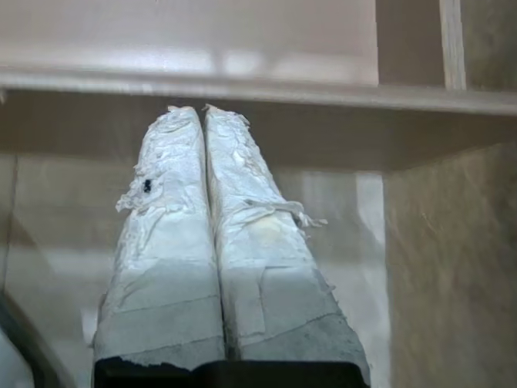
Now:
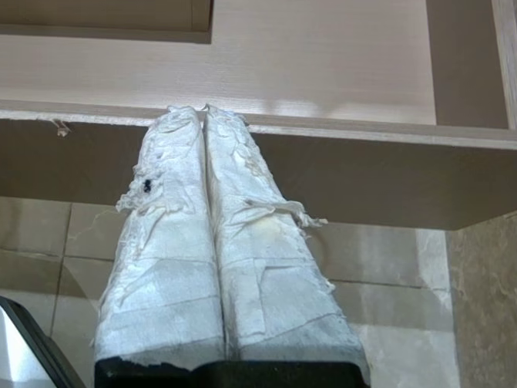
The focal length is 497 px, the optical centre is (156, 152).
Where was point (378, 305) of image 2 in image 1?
[319, 242]
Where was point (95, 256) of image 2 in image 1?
[46, 204]
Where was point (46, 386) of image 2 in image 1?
[0, 343]
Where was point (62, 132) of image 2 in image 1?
[0, 98]
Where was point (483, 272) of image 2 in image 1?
[414, 211]
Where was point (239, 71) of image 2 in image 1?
[186, 19]
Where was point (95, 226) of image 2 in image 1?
[43, 176]
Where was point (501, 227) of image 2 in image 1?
[432, 170]
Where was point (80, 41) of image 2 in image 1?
out of view
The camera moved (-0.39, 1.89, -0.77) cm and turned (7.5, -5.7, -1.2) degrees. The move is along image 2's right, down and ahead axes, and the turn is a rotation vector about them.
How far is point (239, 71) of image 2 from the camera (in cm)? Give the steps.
In image 1: (186, 19)
Lens distortion: small
Corrected for the turn = (186, 19) rotated by (-7.5, 5.7, 1.2) degrees = (237, 87)
Disparity in y = 87 - 71 = 16 px
Pixels from centre = 87 - 152 = -65 px
Depth = (focal length · move down - pixels from centre · move ahead) / disparity = (497 · 1.89 - (-65) · (-0.77)) / 16 = (939.33 - 50.05) / 16 = 889.28 / 16 = 55.6 cm
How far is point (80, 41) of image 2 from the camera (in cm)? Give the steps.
In image 1: out of view, so can't triangulate
Estimated depth ≈ 57.7 cm
